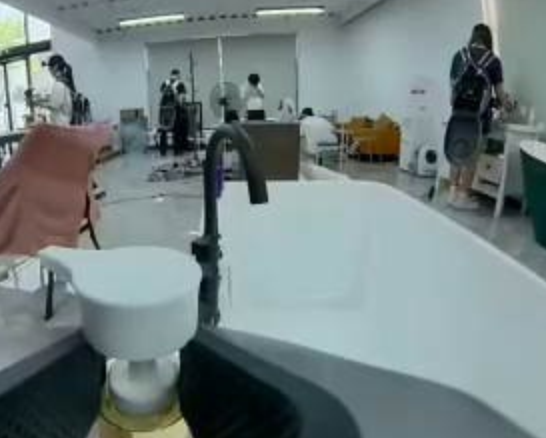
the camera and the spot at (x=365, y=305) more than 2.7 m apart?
No.

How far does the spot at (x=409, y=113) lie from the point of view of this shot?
4.38 m.

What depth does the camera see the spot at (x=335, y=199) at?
1.23 m.

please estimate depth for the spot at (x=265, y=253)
1.20 m.

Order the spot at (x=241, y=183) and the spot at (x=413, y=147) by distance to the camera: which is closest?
The spot at (x=241, y=183).

